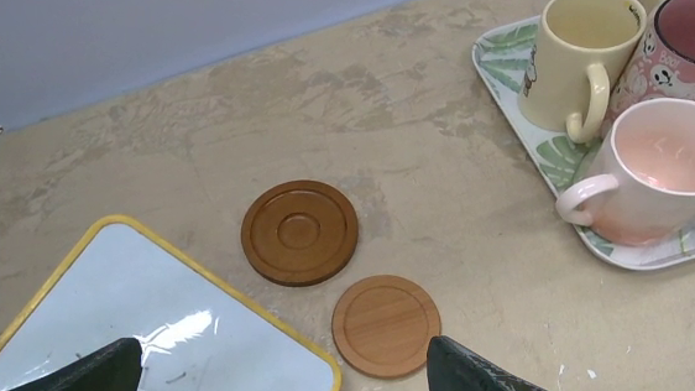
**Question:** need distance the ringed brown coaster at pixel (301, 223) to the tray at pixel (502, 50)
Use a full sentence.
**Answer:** A string stretched from the ringed brown coaster at pixel (301, 223) to the tray at pixel (502, 50) would measure 0.300 m.

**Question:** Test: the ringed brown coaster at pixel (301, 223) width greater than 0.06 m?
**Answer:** yes

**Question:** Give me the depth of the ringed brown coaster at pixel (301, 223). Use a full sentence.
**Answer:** The camera sees the ringed brown coaster at pixel (301, 223) at a depth of 0.456 m.

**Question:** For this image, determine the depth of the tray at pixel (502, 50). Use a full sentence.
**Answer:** The range from the camera to the tray at pixel (502, 50) is 0.520 m.

